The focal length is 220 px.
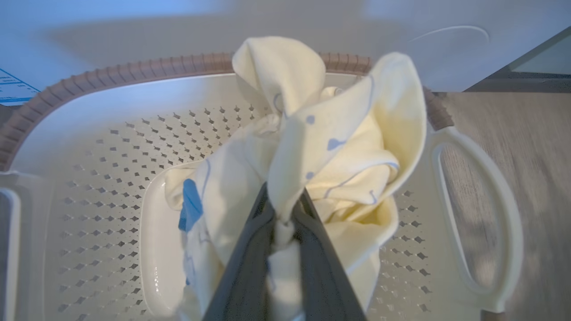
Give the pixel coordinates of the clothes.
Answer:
[347, 133]

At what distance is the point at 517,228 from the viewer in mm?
97

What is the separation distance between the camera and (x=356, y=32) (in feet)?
0.63

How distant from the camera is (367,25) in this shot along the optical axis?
183 mm

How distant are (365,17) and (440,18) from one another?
6.4 cm

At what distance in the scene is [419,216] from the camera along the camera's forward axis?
0.499ft

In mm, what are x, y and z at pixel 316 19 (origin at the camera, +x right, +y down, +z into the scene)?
(24, -110, 174)

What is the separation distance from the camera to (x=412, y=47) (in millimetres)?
212

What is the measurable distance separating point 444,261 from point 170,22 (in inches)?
10.18

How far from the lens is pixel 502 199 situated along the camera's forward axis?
0.330ft

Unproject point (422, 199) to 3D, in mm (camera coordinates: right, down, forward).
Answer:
(94, 30, 151)

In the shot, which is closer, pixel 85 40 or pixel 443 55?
pixel 85 40

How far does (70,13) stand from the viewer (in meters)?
0.15

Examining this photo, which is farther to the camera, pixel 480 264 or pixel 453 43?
pixel 480 264

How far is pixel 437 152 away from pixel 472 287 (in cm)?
8.0

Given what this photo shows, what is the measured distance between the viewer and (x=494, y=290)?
0.345ft

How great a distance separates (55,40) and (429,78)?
39.1 cm

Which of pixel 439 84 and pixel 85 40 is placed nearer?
pixel 85 40
